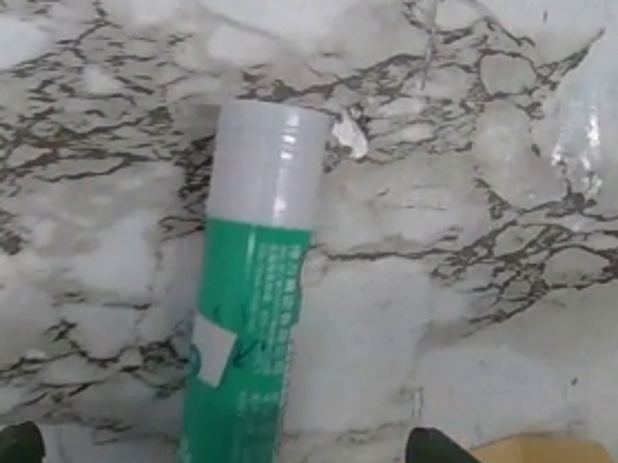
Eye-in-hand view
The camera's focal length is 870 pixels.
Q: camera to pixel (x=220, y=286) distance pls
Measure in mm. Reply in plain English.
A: Looking through the camera, pixel (x=220, y=286) is about 155 mm away.
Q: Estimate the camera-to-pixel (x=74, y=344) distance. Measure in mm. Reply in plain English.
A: Pixel (x=74, y=344) is at a depth of 163 mm.
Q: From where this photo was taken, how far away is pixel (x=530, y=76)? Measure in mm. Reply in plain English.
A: Relative to the camera, pixel (x=530, y=76) sits at a depth of 186 mm.
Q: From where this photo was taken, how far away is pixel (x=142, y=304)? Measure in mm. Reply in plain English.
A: Measured from the camera, pixel (x=142, y=304) is 166 mm away.
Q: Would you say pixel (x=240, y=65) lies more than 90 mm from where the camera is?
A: yep
